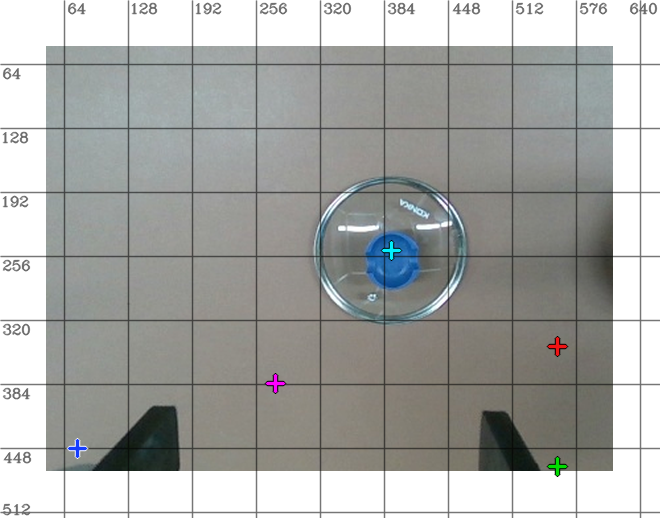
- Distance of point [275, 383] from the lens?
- 632mm
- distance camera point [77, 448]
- 670mm
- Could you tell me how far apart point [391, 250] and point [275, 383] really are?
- 234mm
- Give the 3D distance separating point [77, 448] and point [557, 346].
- 610mm
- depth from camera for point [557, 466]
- 629mm
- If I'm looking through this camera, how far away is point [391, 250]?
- 520mm
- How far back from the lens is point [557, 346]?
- 597mm
